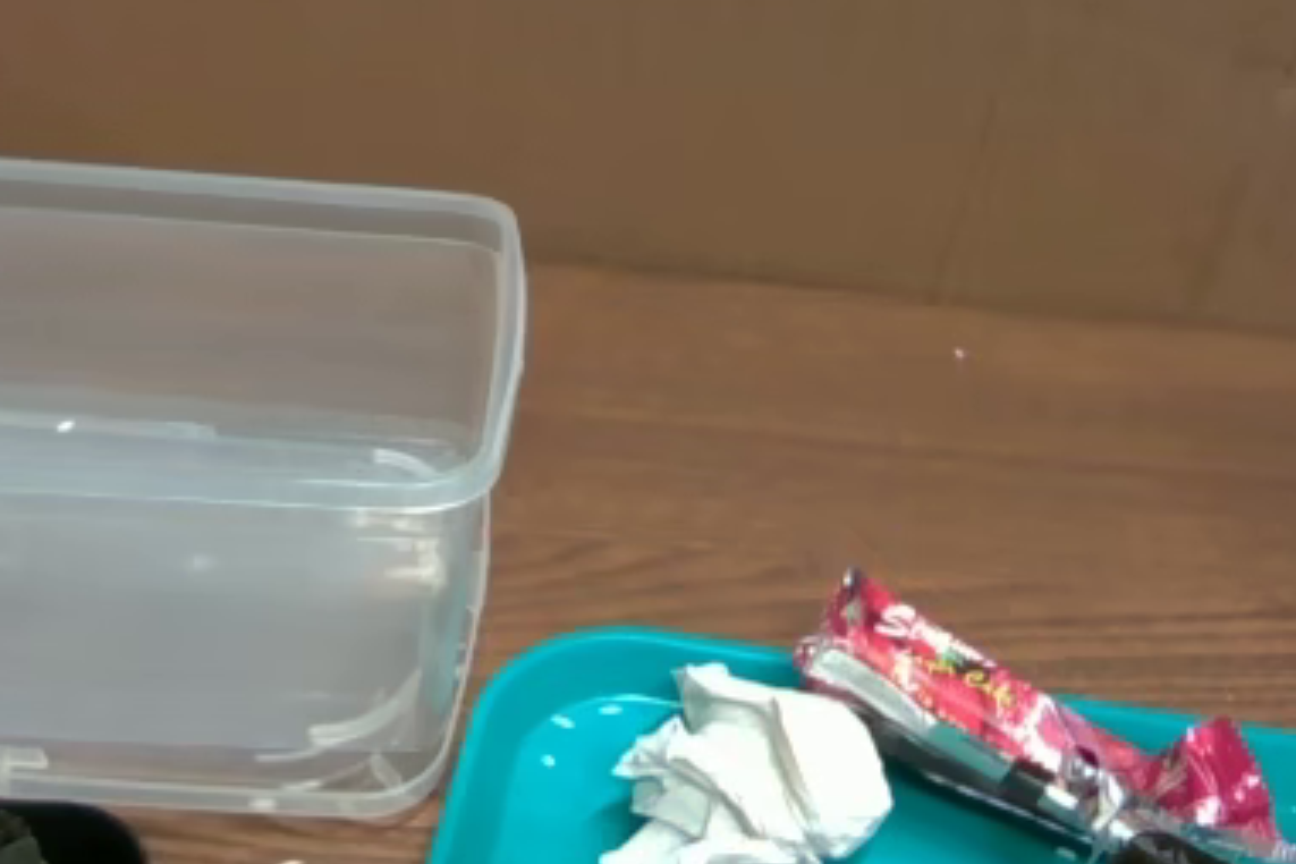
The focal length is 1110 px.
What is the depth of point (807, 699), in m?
0.299
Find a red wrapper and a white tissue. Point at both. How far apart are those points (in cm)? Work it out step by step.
Red wrapper: at (1199, 784), depth ≈ 27.0 cm
White tissue: at (760, 770), depth ≈ 27.8 cm
Offset across the image ≈ 10.7 cm
Depth offset = 27.8 − 27.0 = 0.8 cm
Straight-line distance = √(offset across the image² + depth offset²) = √(10.7² + 0.8²) = 10.7 cm
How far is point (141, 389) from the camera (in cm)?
42.0
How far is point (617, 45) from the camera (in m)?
0.555
